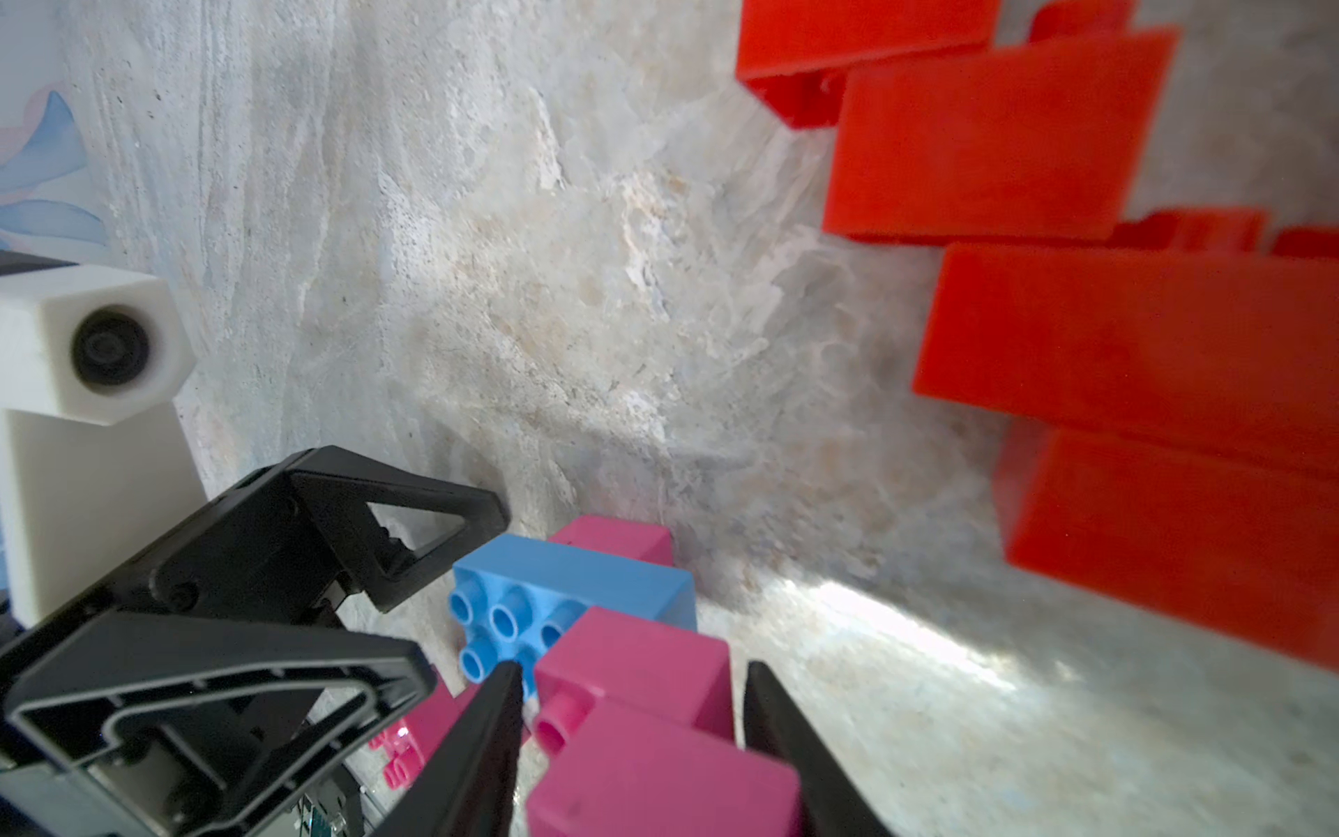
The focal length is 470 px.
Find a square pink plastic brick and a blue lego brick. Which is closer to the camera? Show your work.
Square pink plastic brick: at (611, 536), depth ~ 13.5 cm
Blue lego brick: at (527, 585), depth ~ 11.2 cm
Comparison: 11.2 < 13.5
Answer: blue lego brick
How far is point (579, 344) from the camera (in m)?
0.14
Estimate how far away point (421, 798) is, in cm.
6.2
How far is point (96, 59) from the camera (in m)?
0.31
